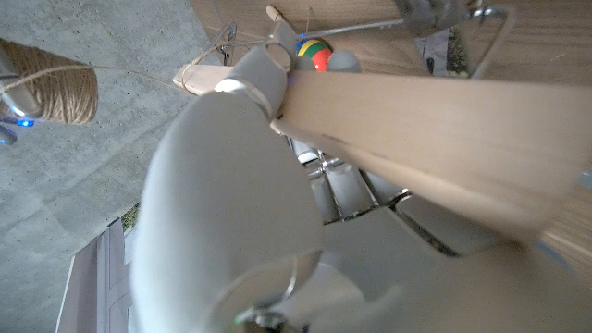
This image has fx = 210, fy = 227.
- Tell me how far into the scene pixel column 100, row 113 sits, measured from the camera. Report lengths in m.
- 0.709 metres
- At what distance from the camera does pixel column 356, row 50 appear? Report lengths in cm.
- 32.1 centimetres
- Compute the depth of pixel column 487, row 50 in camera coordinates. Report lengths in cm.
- 20.4 centimetres
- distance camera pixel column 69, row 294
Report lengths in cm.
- 65.5 centimetres
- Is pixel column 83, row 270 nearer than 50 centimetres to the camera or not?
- no
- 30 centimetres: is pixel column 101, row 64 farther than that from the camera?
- yes
